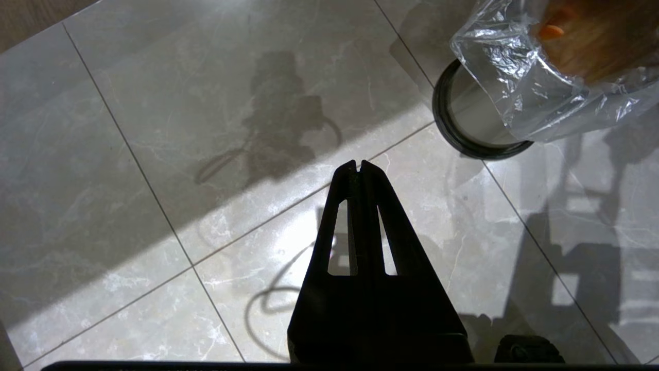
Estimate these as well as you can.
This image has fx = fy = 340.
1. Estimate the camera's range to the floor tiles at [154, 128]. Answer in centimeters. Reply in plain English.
In this image, the depth of the floor tiles at [154, 128] is roughly 72 centimeters.
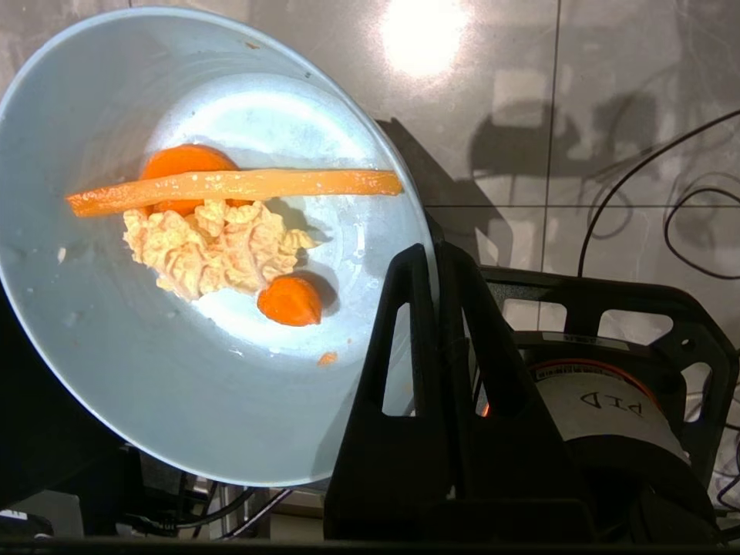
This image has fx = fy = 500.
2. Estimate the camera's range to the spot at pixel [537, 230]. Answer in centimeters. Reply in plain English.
In this image, the depth of the spot at pixel [537, 230] is roughly 76 centimeters.
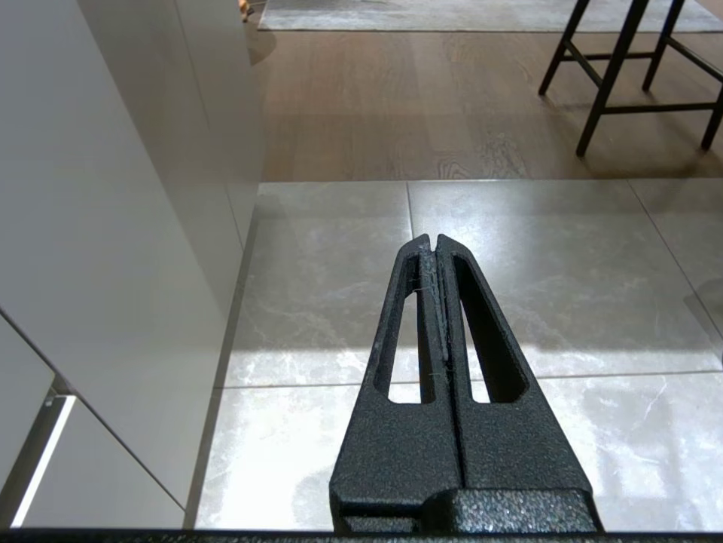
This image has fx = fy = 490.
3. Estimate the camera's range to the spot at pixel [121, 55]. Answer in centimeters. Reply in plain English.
In this image, the depth of the spot at pixel [121, 55] is roughly 52 centimeters.
